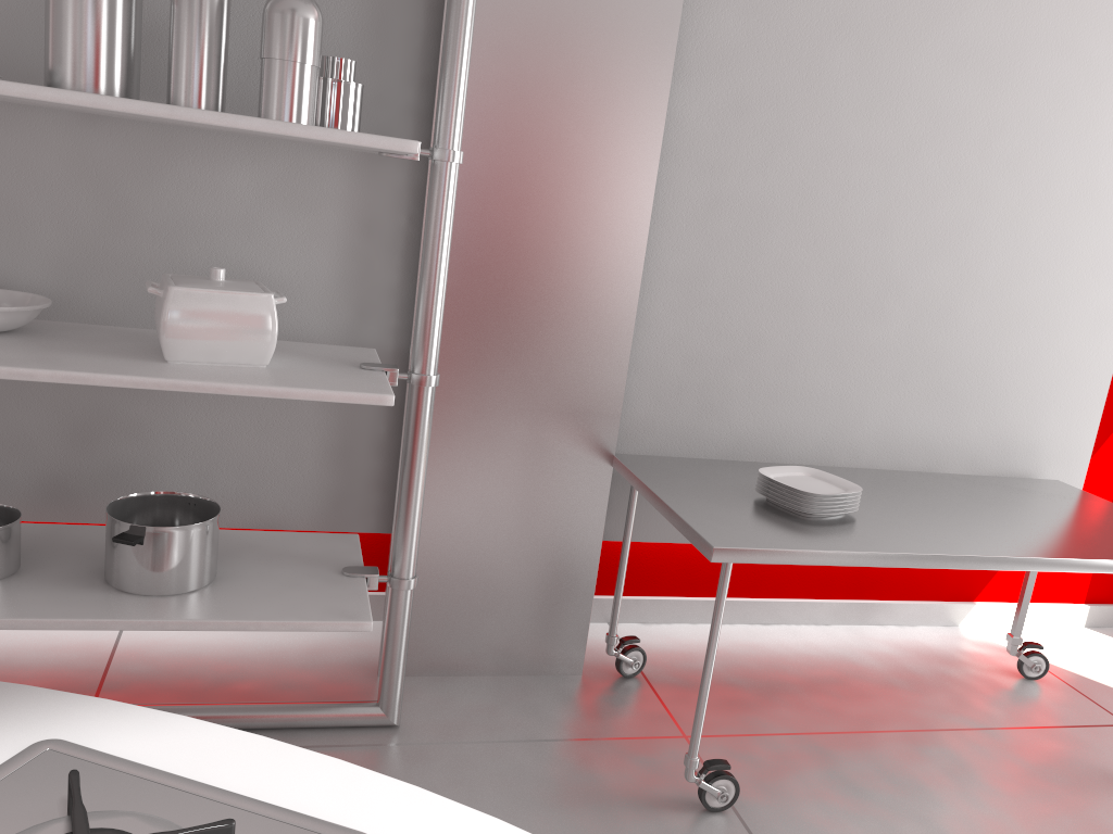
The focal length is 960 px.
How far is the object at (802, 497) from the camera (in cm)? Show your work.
Endpoints: (756, 489), (860, 501)
Real size: about 26.6 cm
Apparent size = sqrt((860 - 756)^2 + (501 - 489)^2) = 105 px
Depth = focal length * real size / apparent size = 960 * 26.6 / 105 = 243.2 cm
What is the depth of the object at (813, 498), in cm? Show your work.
Endpoints: (757, 491), (860, 493)
Real size: about 26.3 cm
Apparent size = sqrt((860 - 757)^2 + (493 - 491)^2) = 103 px
Depth = focal length * real size / apparent size = 960 * 26.3 / 103 = 245.1 cm
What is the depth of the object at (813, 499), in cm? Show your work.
Endpoints: (756, 490), (859, 503)
Real size: about 26.5 cm
Apparent size = sqrt((859 - 756)^2 + (503 - 490)^2) = 104 px
Depth = focal length * real size / apparent size = 960 * 26.5 / 104 = 244.6 cm
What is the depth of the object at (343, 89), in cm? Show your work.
Endpoints: (343, 57), (338, 129)
Real size: about 15.6 cm
Apparent size = sqrt((343 - 338)^2 + (129 - 57)^2) = 72 px
Depth = focal length * real size / apparent size = 960 * 15.6 / 72 = 208.0 cm
